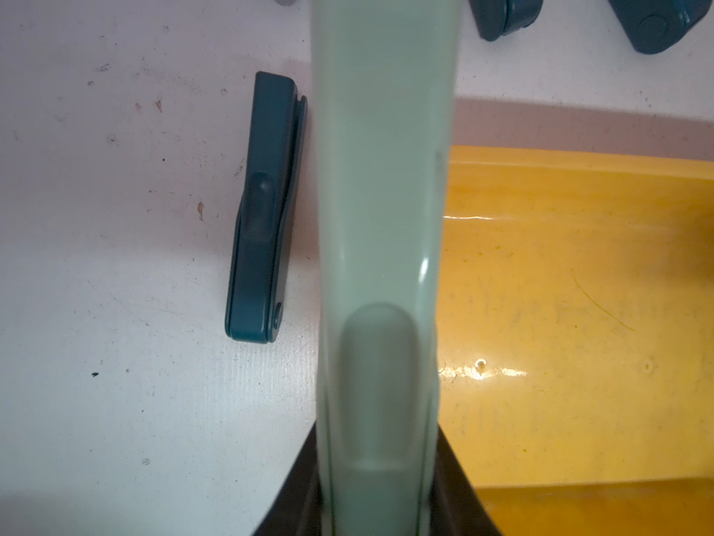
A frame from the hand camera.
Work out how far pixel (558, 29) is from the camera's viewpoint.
18.9 centimetres
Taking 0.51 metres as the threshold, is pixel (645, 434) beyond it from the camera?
nope
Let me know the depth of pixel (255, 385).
21.0 centimetres
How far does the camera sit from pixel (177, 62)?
18.3 centimetres
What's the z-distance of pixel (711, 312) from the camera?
21.4 centimetres
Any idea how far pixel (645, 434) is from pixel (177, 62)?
41.1 centimetres
